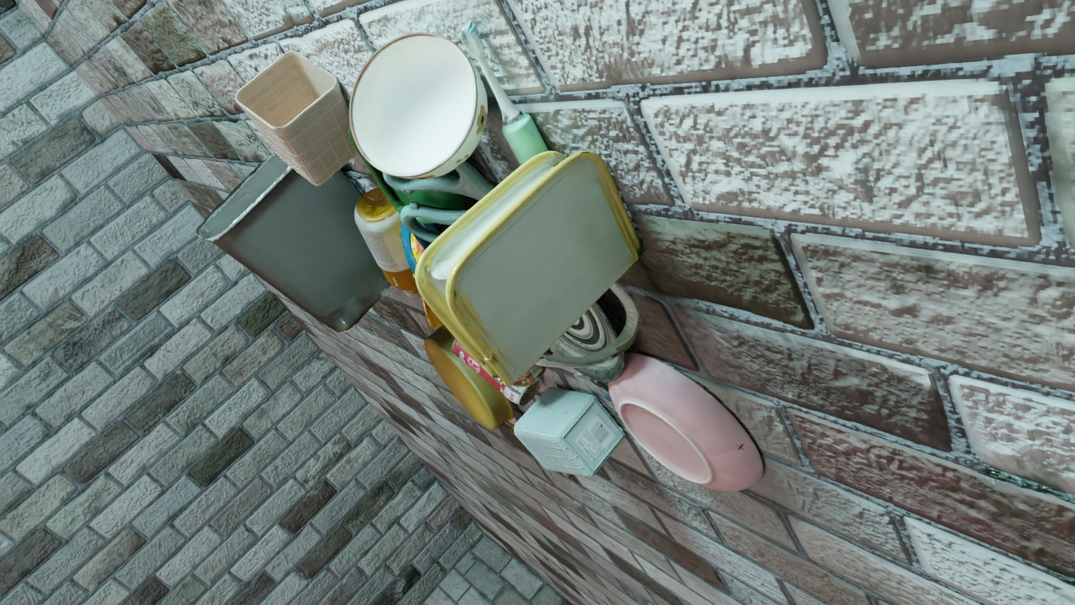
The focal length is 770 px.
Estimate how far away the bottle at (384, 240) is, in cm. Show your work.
Edges: (364, 193), (414, 293)
Physical size ≈ 14.5 cm
Apparent size = √((414 − 364)² + (293 − 193)²) = 112 px
Depth = focal length × physical size ÷ apparent size = 770 × 14.5 ÷ 112 = 99.7 cm
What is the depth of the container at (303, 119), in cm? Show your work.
Edges: (267, 67), (344, 165)
Physical size ≈ 14.2 cm
Apparent size = √((344 − 267)² + (165 − 67)²) = 125 px
Depth = focal length × physical size ÷ apparent size = 770 × 14.2 ÷ 125 = 87.5 cm
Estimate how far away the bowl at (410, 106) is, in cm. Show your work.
Edges: (418, 33), (418, 178)
Physical size ≈ 11.7 cm
Apparent size = 178 − 33 = 145 px
Depth = focal length × physical size ÷ apparent size = 770 × 11.7 ÷ 145 = 62.1 cm
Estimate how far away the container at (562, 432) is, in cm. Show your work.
Edges: (536, 398), (602, 464)
Physical size ≈ 12.2 cm
Apparent size = √((602 − 536)² + (464 − 398)²) = 93 px
Depth = focal length × physical size ÷ apparent size = 770 × 12.2 ÷ 93 = 101.0 cm
